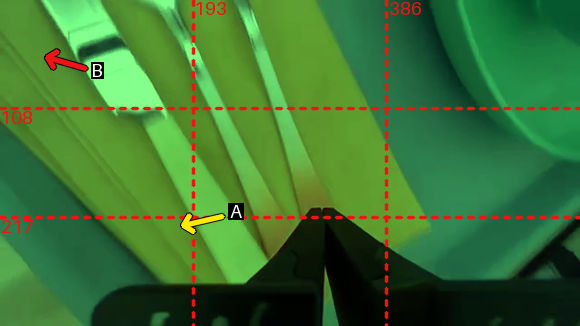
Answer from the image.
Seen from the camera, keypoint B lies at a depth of 101 millimetres.
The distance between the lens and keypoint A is 122 millimetres.
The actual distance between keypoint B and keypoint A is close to 77 millimetres.
